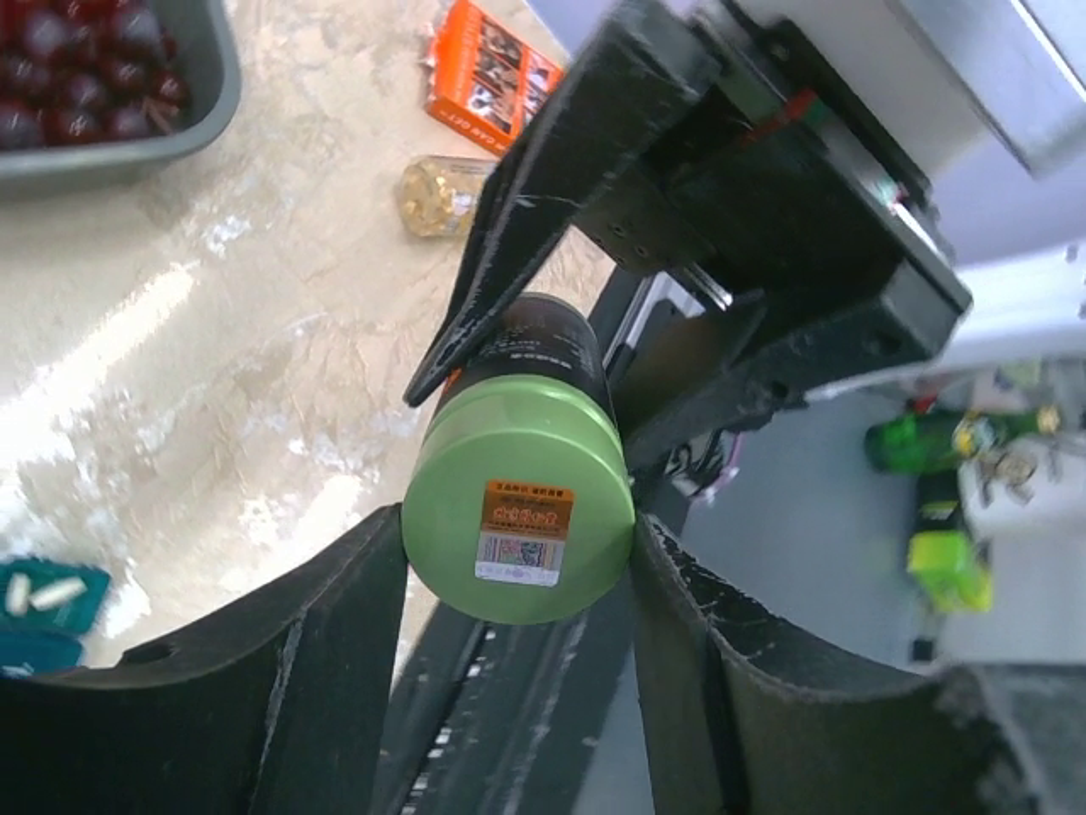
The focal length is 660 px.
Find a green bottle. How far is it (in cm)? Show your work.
Position in the image: (929, 442)
Opposite edges: (960, 412), (965, 459)
Size in the image = √((965 - 960)² + (459 - 412)²) = 47 px
True size ≈ 5.2 cm
Distance from the camera = focal length × true size / size in the image = 660 × 5.2 / 47 = 73.0 cm
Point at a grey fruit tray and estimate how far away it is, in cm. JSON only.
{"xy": [114, 165], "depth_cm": 28.4}
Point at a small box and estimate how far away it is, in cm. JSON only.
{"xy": [492, 84], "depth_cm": 49.6}
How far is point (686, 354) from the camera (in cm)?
19.6
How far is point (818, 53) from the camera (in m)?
0.13
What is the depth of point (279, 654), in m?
0.07
